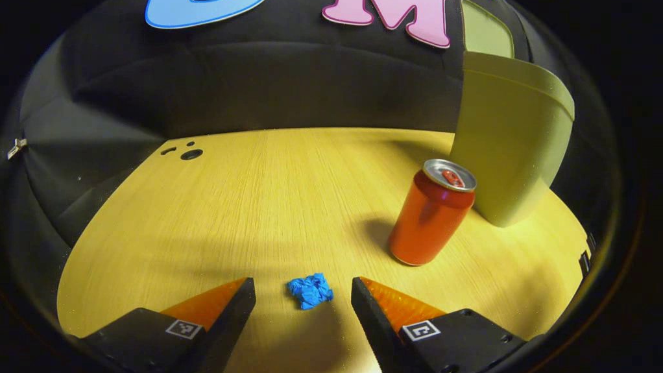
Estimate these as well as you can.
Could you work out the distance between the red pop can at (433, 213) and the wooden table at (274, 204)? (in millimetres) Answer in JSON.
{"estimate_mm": 204}

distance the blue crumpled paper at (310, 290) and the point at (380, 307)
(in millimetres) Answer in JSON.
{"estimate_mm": 77}

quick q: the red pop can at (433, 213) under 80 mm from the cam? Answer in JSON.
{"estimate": false}

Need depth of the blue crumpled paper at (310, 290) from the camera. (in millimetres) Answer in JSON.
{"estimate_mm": 156}

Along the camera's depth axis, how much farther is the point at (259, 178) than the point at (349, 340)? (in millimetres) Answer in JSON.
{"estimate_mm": 207}

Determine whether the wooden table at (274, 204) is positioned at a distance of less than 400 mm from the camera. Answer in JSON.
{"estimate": true}

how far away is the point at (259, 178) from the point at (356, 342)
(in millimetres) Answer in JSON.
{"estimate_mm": 303}

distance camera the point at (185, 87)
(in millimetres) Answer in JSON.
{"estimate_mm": 338}

